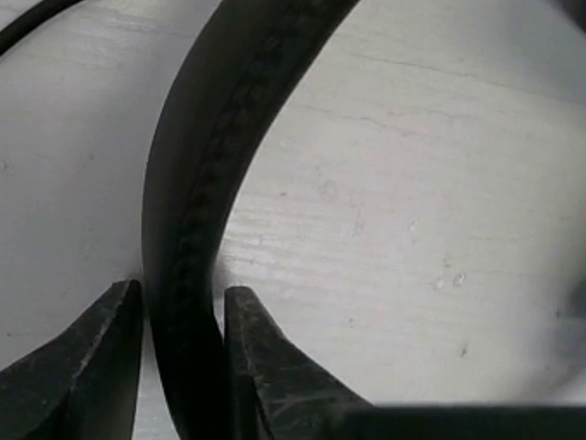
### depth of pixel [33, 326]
approximately 14.2 centimeters

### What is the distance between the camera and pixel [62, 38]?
approximately 12.5 centimeters

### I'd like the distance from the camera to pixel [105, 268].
approximately 14.4 centimeters

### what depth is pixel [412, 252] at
approximately 17.4 centimeters

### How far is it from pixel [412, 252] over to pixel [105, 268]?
approximately 7.6 centimeters

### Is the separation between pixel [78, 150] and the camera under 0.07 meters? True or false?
false

